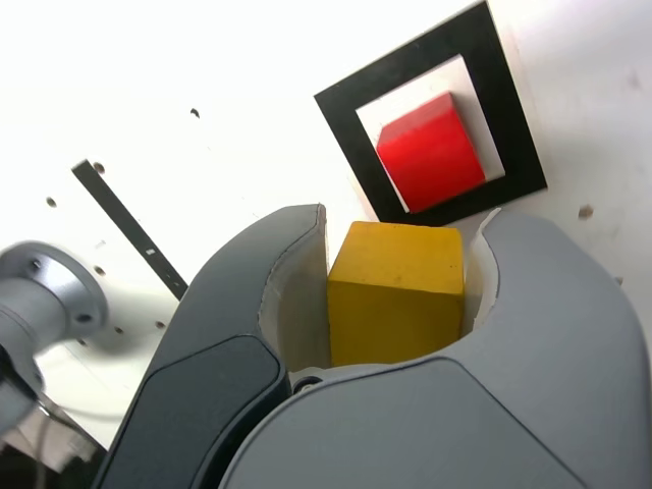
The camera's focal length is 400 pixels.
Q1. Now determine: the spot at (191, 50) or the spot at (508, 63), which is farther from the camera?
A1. The spot at (191, 50)

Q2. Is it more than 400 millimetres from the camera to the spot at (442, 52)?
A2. No

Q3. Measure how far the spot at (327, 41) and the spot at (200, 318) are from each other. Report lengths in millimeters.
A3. Approximately 182 millimetres

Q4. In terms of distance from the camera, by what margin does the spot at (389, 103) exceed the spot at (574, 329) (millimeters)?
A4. Approximately 155 millimetres

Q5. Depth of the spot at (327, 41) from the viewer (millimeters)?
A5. Approximately 212 millimetres

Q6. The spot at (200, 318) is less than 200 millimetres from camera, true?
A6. Yes

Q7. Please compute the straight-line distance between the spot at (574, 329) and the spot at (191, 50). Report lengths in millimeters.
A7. Approximately 239 millimetres

